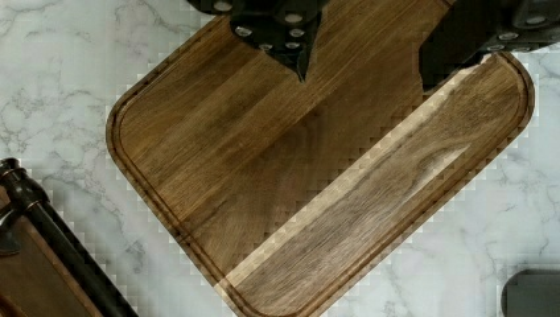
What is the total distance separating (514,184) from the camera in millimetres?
421

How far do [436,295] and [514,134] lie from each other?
0.18 metres

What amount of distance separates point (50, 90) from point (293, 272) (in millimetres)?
346

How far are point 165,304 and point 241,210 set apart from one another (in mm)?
126

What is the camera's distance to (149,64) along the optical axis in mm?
469

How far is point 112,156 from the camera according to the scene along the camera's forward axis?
1.467ft

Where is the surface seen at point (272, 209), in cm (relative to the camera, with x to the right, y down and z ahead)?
(-1.4, 5.7, 42.3)

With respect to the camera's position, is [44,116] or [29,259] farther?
[44,116]

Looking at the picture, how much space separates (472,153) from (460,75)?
0.08 metres

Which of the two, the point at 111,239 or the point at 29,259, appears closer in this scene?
the point at 29,259

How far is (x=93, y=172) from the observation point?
0.45m

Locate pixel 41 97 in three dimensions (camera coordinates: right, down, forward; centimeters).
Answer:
(-28.3, -6.6, 47.3)

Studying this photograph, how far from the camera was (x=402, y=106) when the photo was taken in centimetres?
43.2

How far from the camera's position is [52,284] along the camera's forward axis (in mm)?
398

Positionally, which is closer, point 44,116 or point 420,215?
point 420,215

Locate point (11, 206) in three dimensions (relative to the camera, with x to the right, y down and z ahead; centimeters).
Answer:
(-24.8, 4.7, 36.8)

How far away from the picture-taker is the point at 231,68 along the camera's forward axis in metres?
0.45

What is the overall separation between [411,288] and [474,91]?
21.4 centimetres

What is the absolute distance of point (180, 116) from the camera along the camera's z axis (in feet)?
1.47

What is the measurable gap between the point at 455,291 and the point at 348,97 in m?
0.23

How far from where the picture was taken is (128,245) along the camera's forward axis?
440 mm
